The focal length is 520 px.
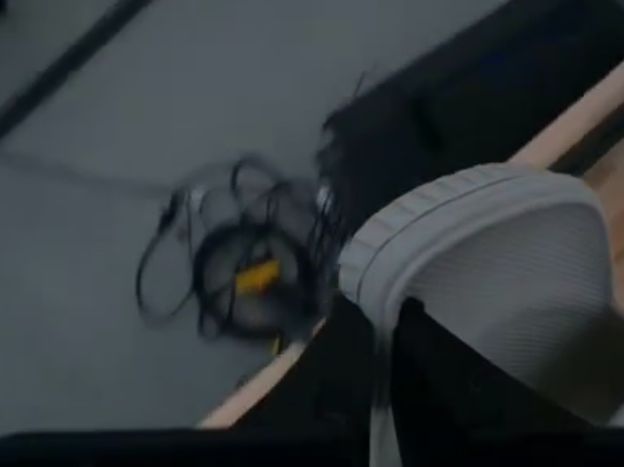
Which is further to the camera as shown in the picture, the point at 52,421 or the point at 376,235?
the point at 52,421

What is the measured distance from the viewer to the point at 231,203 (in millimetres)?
1310

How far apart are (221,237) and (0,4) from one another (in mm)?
916

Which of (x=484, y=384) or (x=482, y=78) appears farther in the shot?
(x=482, y=78)

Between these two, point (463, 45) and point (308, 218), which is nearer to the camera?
point (463, 45)

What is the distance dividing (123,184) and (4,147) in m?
0.377

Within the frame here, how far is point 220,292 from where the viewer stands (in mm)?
1258

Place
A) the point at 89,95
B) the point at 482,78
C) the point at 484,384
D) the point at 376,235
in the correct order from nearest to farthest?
1. the point at 484,384
2. the point at 376,235
3. the point at 482,78
4. the point at 89,95

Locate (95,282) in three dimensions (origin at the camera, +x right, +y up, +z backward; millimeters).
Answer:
(-556, -127, -1361)

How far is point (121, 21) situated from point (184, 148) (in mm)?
402

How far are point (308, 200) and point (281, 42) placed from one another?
0.426m

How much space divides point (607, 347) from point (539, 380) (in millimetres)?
23

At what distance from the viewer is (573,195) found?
11.8 centimetres

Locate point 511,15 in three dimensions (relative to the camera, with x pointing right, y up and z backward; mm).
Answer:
(290, 316, -744)

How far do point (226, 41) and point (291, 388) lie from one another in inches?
55.67

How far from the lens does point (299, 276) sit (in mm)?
1216

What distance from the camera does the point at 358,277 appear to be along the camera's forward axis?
0.098 m

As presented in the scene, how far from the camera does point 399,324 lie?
0.092 meters

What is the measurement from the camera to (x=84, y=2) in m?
1.433

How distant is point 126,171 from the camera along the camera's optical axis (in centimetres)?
137.4

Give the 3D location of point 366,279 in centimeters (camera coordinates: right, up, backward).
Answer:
(1.0, -0.9, -9.6)

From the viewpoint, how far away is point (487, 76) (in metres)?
0.735

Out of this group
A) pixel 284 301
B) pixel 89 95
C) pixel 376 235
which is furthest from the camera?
pixel 89 95
